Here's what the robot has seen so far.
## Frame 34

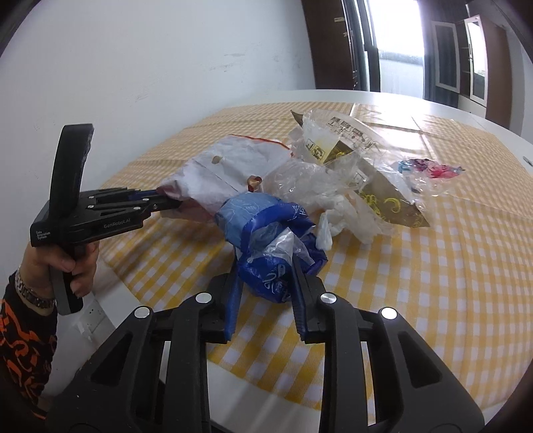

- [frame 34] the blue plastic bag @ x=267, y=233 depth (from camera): 114 mm
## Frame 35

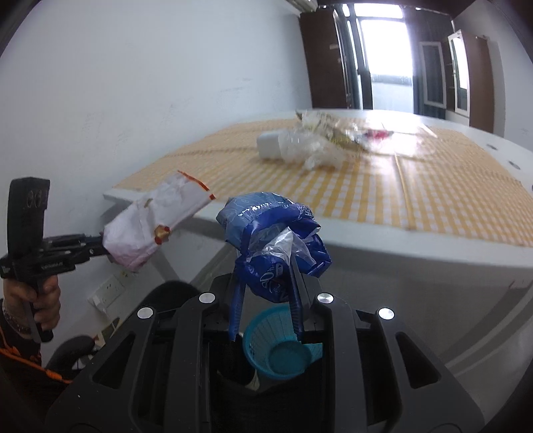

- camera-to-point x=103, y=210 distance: 595 mm
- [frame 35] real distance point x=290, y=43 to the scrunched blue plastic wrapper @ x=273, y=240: 2378 mm
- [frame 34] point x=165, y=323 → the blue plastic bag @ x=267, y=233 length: 71 mm
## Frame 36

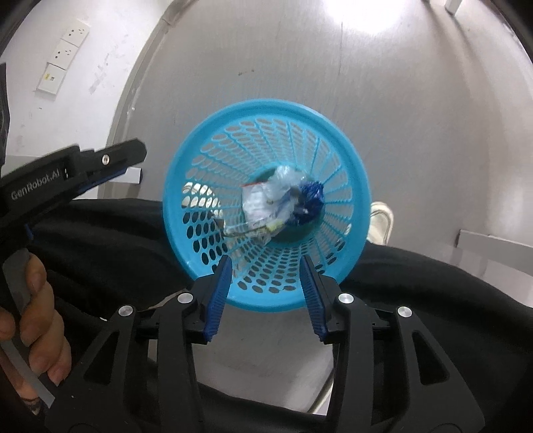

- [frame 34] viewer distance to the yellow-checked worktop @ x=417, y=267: 142 mm
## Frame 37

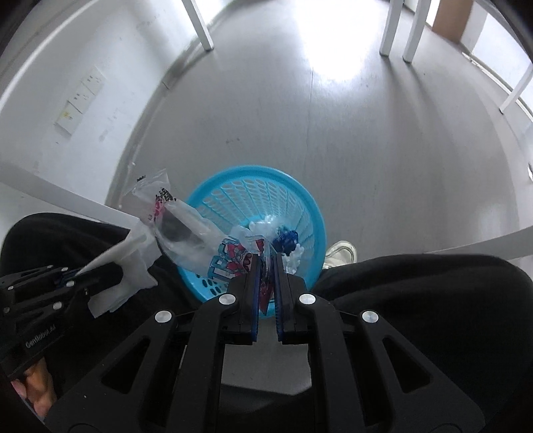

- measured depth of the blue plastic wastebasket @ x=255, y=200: 466 mm
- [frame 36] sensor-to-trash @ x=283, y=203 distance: 384 mm
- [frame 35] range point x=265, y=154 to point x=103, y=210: 642 mm
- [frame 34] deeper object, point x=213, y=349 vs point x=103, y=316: point x=103, y=316
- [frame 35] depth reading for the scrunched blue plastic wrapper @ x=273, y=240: 114 mm
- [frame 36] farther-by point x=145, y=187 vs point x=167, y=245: 293 mm
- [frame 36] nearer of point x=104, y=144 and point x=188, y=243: point x=188, y=243
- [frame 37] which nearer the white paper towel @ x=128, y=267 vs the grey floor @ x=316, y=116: the white paper towel
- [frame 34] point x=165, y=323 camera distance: 64 mm
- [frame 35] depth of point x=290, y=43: 1621 mm
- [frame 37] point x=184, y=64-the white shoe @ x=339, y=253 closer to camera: the white shoe @ x=339, y=253
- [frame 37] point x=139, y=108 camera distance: 690 mm
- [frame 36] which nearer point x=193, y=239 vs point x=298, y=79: point x=193, y=239
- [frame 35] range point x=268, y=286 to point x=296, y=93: 2255 mm
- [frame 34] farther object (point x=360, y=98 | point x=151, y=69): point x=360, y=98
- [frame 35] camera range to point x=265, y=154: 431 mm
